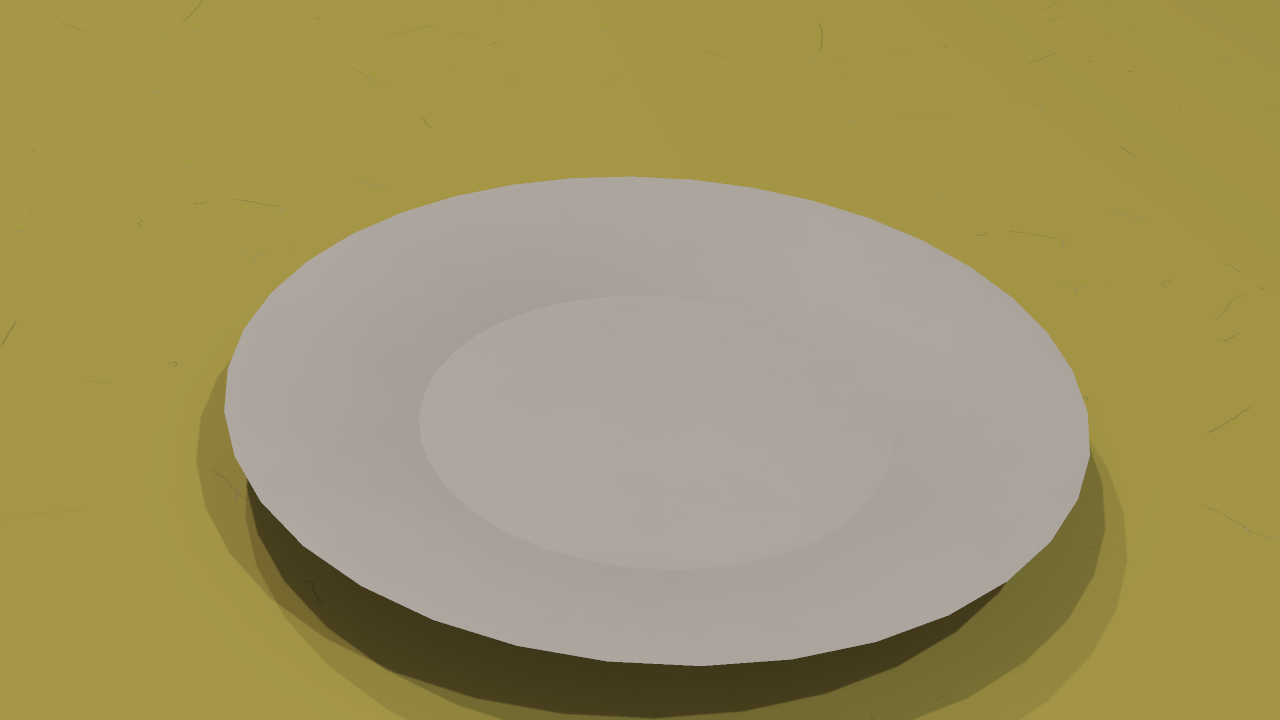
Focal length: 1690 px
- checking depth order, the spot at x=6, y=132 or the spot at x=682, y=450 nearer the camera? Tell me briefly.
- The closer one is the spot at x=682, y=450.
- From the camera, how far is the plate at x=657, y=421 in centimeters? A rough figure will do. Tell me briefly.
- Its depth is about 35 cm.
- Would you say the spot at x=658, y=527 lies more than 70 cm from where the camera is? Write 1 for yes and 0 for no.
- 0
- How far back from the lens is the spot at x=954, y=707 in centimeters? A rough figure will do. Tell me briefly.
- Roughly 29 cm from the viewpoint.
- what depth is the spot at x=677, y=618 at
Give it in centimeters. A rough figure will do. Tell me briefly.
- Approximately 29 cm.
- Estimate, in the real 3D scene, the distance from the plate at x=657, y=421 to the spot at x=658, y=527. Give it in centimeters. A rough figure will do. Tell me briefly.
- That's roughly 3 cm.
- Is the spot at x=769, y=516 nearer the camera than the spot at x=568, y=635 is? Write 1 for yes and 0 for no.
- 0
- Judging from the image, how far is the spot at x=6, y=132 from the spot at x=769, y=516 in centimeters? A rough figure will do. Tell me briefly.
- Just about 25 cm.
